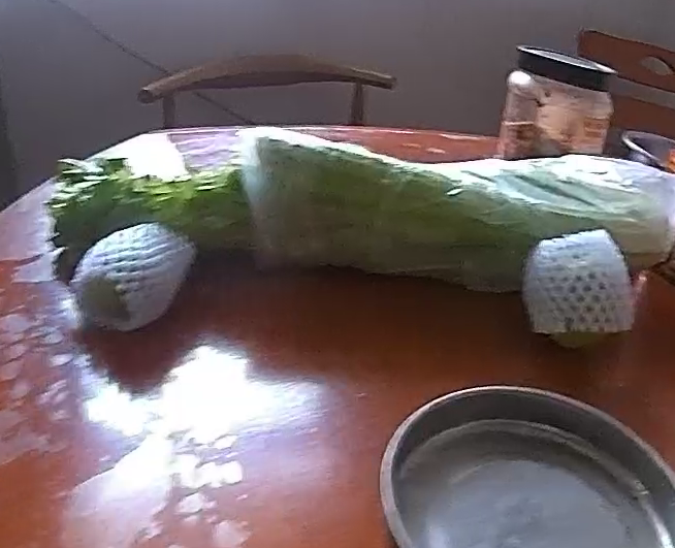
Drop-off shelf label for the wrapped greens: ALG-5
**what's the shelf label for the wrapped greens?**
ALG-5

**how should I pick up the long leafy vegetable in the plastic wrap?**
Grip it gently around the wrapped middle and keep it level so the leaves don't get crushed.

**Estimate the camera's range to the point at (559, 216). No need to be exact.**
The distance between the lens and the point at (559, 216) is 14 inches.

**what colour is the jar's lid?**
Black

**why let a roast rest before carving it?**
Resting helps the meat hold on to its juices when it's cut.

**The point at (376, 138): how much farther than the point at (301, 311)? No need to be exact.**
Relative to the point at (301, 311), the point at (376, 138) is further back by 13 inches.

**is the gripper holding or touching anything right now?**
No, there's no gripper in view and nothing appears to be held.

